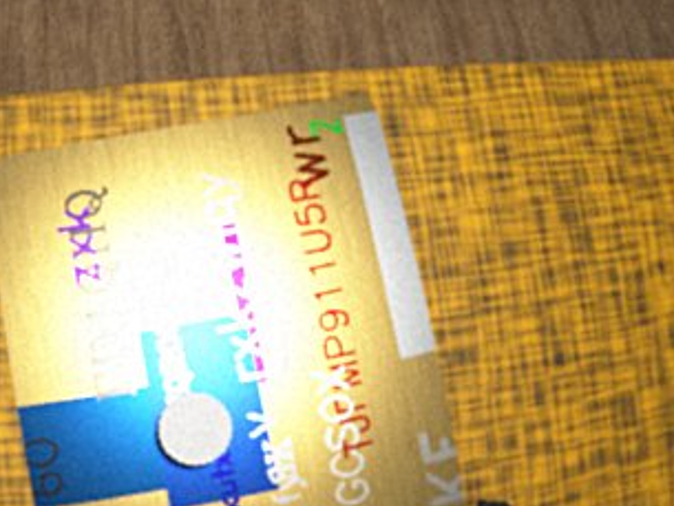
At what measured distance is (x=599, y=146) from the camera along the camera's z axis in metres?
0.502

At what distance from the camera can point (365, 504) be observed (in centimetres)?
42.2

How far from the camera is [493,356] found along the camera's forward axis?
456 mm

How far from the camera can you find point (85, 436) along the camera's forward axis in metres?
0.392

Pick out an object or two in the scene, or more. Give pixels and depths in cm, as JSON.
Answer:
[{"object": "cap", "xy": [195, 427], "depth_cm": 38.1}]

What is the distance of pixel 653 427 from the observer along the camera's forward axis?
18.69 inches

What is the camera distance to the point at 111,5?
3.736ft

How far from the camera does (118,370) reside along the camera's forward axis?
403mm
